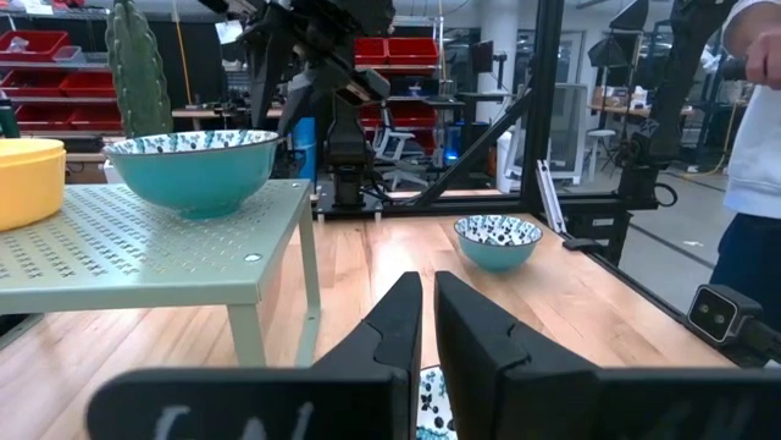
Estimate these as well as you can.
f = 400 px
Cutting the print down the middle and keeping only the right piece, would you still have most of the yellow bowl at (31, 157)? no
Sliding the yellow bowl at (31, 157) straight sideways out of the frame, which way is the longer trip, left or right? right
